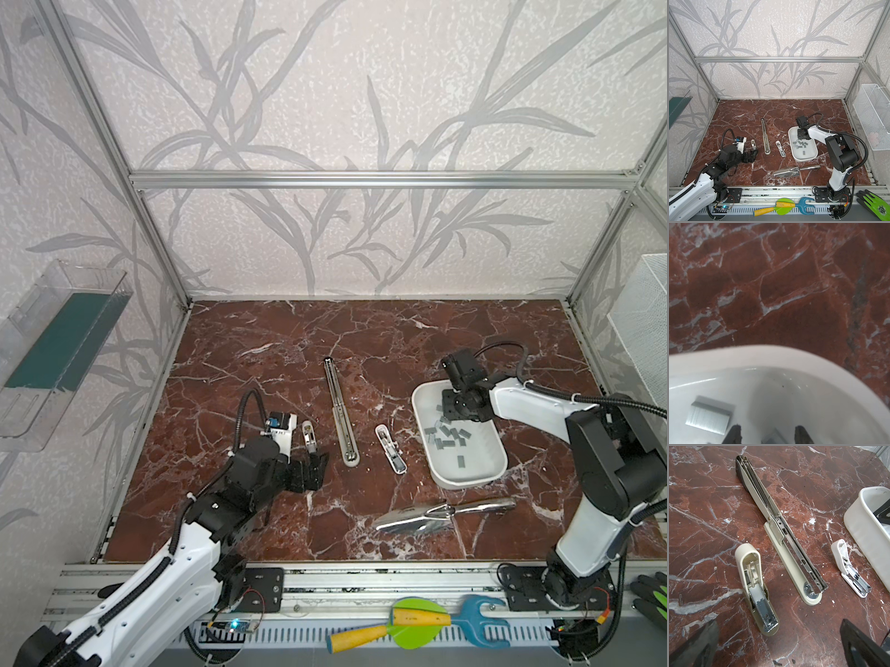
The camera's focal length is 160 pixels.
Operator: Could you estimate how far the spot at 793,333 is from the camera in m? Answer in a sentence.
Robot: The estimated depth of the spot at 793,333 from the camera is 0.115 m.
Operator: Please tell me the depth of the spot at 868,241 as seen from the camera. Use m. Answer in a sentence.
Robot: The camera sees the spot at 868,241 at a depth of 0.125 m.
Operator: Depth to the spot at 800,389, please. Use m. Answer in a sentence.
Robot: The spot at 800,389 is at a depth of 0.110 m.
